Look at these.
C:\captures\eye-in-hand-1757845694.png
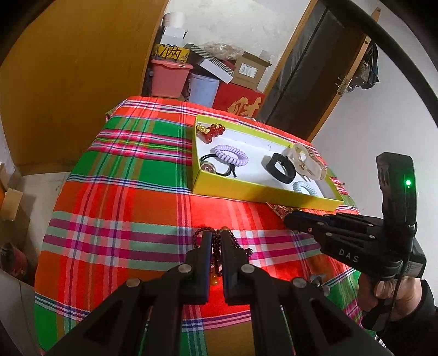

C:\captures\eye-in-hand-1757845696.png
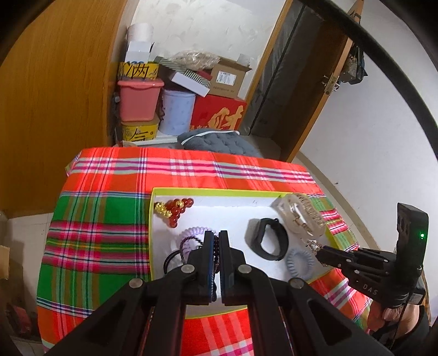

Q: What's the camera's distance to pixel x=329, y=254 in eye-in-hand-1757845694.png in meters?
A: 0.116
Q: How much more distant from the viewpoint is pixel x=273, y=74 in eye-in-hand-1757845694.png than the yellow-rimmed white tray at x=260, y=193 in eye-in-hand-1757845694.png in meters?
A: 0.902
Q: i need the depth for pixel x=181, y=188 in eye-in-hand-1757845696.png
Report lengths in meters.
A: 0.212
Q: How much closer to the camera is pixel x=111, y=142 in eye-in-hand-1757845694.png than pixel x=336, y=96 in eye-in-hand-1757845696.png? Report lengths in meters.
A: 1.092
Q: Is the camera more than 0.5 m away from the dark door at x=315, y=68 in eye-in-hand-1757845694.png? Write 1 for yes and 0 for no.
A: 1
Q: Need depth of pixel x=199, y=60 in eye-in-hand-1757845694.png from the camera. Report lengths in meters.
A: 0.722
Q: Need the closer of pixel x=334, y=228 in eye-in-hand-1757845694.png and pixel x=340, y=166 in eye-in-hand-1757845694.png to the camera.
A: pixel x=334, y=228 in eye-in-hand-1757845694.png
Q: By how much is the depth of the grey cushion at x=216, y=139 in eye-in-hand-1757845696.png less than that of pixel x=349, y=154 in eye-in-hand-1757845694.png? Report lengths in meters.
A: 0.559
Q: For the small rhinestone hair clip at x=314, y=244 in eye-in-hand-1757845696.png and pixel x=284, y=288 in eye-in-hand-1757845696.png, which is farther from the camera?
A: small rhinestone hair clip at x=314, y=244 in eye-in-hand-1757845696.png
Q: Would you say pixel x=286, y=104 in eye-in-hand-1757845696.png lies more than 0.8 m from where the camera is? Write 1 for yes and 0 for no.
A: 1
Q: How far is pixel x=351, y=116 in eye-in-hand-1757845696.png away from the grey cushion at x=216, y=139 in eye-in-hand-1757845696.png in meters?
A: 1.523
